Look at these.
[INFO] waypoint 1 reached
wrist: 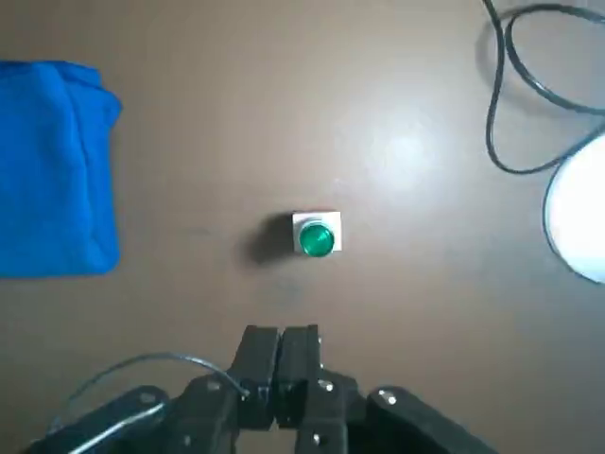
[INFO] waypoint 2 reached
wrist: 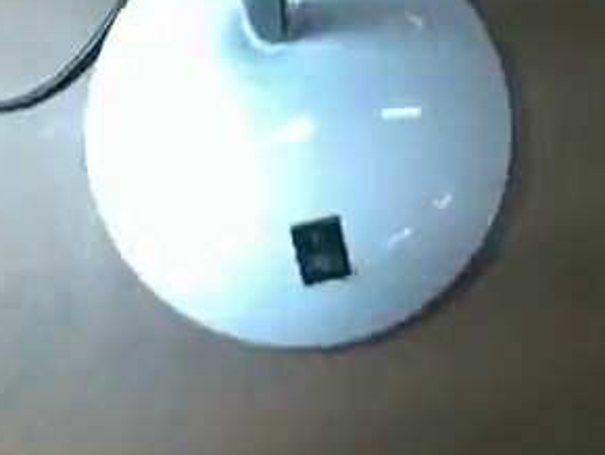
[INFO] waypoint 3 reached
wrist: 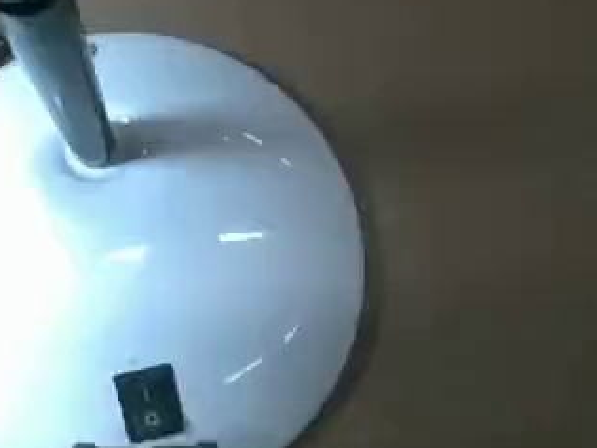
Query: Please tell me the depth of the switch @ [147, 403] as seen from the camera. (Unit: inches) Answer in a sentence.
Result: It's 7.3 inches away.
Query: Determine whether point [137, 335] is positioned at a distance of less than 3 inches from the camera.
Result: No
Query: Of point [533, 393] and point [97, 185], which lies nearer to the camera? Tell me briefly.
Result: Point [97, 185], by the look of it.
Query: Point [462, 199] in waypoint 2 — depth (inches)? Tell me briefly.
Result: Maybe 10.3 inches.
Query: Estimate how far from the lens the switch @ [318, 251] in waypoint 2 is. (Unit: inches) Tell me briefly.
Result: 9.8 inches or so.
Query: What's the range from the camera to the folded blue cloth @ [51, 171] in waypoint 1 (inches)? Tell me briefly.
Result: Close to 11.6 inches.
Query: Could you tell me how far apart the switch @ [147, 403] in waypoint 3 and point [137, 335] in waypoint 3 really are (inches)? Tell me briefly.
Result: Just about 0.9 inches.
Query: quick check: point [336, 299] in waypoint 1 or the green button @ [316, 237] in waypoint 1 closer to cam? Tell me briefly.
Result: Should be the green button @ [316, 237] in waypoint 1.
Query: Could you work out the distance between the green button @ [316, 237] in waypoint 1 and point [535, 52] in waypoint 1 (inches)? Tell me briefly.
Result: Roughly 9.5 inches.
